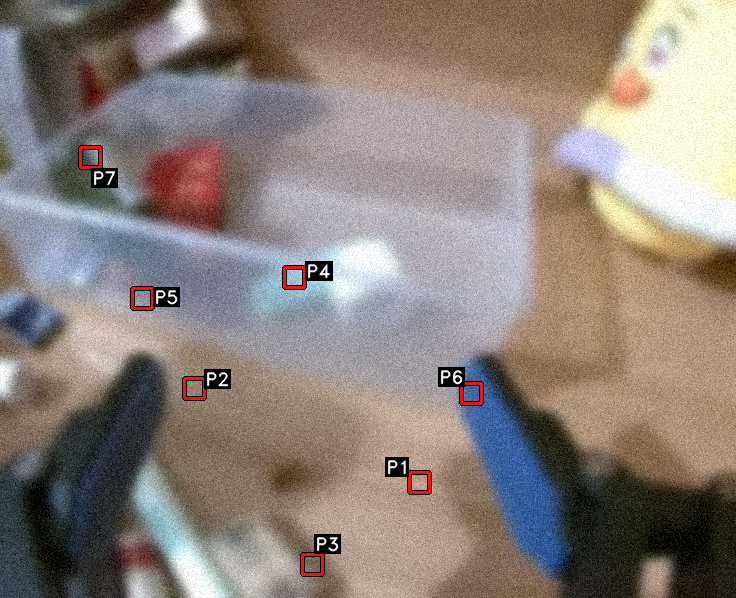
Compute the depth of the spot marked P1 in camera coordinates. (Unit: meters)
0.195 m.
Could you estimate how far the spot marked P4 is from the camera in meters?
0.182 m.
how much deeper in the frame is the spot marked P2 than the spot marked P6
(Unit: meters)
0.108 m.
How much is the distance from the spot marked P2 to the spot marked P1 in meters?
0.110 m.
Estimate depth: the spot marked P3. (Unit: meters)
0.168 m.
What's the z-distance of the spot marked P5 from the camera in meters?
0.226 m.
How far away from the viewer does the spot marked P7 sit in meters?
0.207 m.
